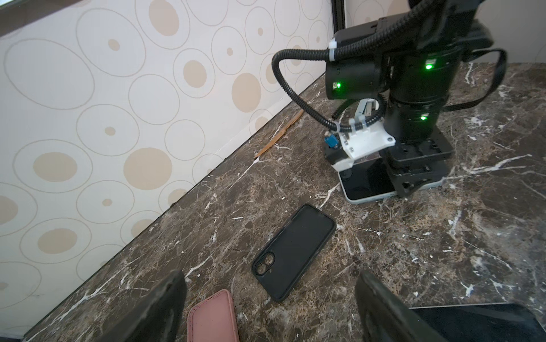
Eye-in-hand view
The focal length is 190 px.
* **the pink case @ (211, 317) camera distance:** 0.294 meters
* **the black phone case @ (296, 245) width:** 0.076 meters
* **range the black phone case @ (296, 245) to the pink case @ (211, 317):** 0.167 meters
